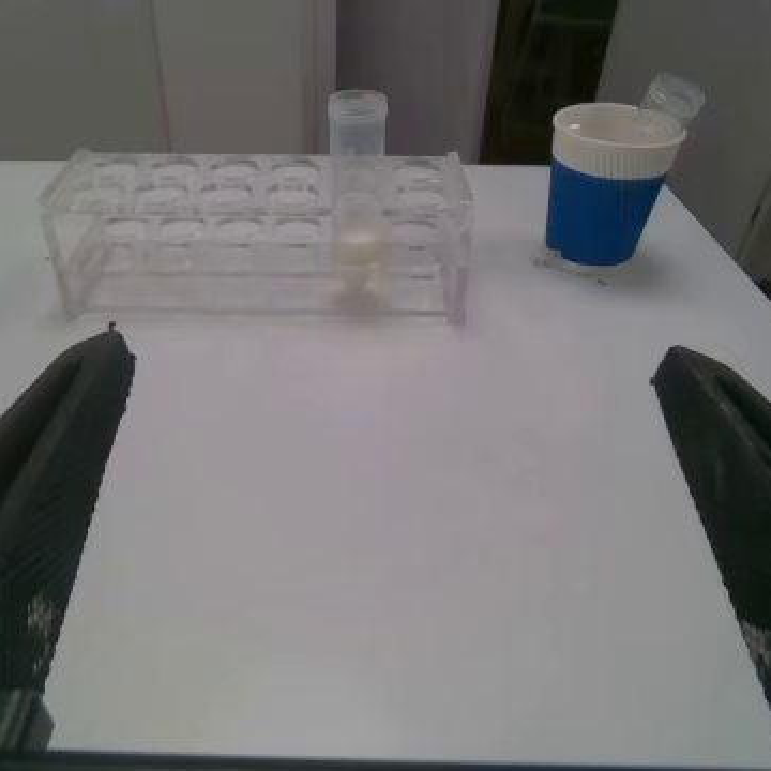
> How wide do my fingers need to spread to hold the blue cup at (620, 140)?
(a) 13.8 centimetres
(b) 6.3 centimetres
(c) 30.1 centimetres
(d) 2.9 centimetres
(b)
